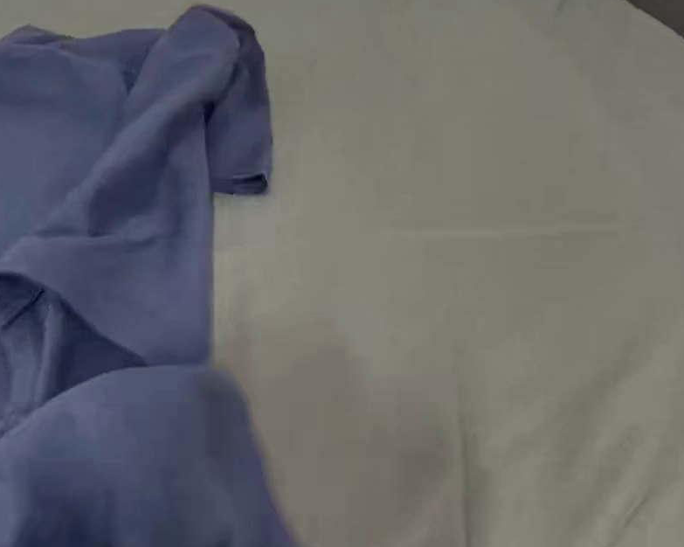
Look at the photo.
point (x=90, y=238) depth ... 0.166 m.
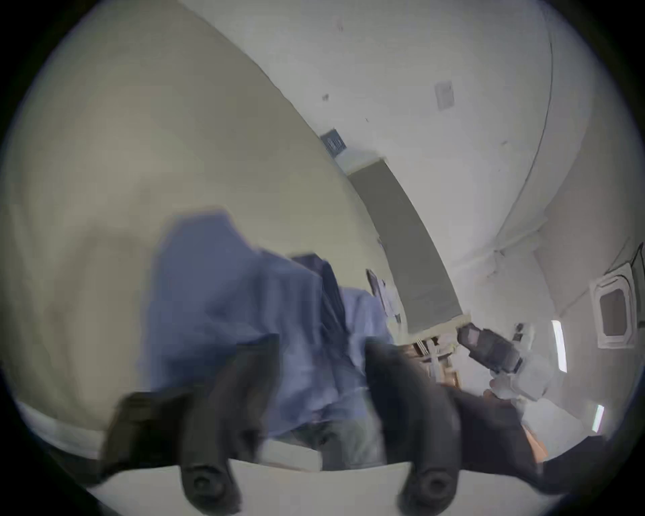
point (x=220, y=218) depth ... 0.153 m.
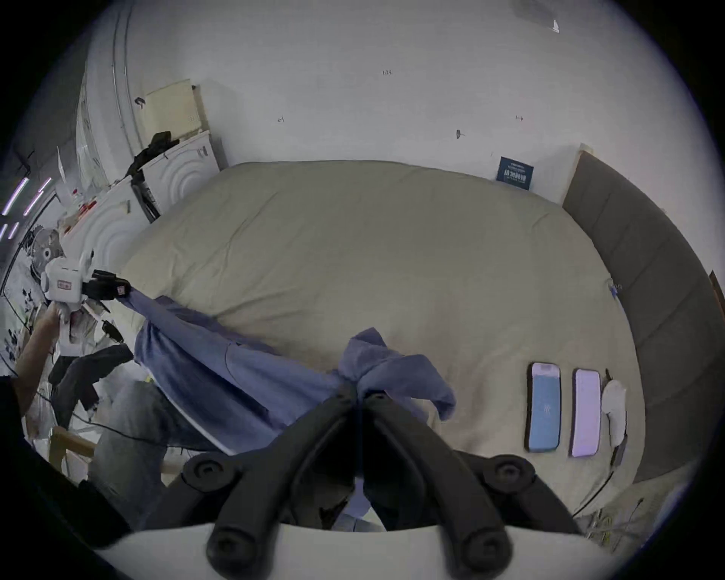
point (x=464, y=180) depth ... 0.769 m.
